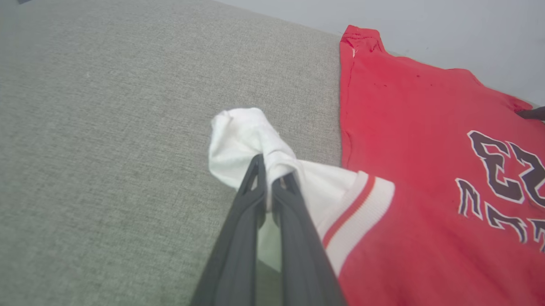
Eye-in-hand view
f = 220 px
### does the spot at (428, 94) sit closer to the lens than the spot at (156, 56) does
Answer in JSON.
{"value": false}

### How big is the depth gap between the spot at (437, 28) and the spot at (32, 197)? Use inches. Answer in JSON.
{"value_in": 13.6}

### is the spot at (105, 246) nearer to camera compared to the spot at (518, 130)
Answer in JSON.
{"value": true}

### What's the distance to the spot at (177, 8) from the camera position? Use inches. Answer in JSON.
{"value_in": 10.9}

